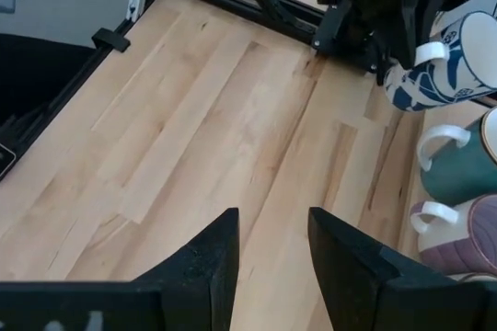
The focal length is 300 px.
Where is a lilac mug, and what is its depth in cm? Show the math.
Pixel: (483, 234)
Edges: (478, 198), (478, 271)
Apparent size = 271 - 198 = 73 px
Real size ~ 7.1 cm
Distance from the camera = focal length * real size / apparent size = 300 * 7.1 / 73 = 29.2 cm
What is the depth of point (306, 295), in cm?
38.4
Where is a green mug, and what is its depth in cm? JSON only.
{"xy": [489, 162], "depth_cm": 30.5}
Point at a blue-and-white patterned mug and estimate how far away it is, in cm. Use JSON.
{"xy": [452, 77], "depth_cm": 30.4}
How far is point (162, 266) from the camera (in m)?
0.063
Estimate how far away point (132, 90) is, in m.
0.474
